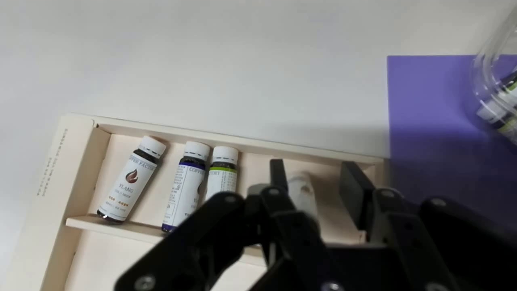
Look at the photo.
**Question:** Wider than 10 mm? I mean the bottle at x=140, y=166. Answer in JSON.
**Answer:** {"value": true}

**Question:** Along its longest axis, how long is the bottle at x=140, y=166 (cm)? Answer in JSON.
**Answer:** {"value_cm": 7.7}

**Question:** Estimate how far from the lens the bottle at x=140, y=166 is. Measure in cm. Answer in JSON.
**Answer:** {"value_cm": 25.4}

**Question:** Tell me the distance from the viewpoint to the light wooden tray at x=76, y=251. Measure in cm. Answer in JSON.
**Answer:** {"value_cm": 26.2}

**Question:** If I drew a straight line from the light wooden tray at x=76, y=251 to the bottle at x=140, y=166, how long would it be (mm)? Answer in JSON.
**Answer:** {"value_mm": 96}

